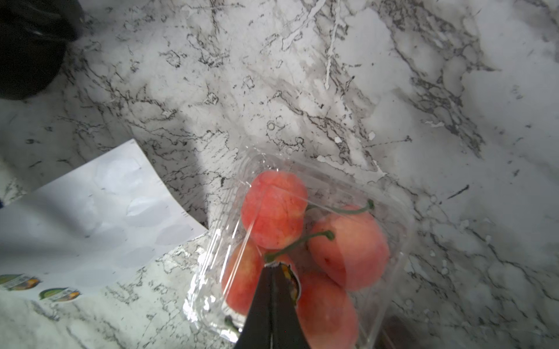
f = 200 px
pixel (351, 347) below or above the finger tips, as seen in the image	below
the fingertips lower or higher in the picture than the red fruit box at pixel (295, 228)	lower
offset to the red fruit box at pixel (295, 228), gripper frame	11 millimetres right, 17 millimetres up and 16 millimetres forward
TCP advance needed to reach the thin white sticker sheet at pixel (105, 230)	42 millimetres
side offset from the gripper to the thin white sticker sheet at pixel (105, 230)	119 millimetres left
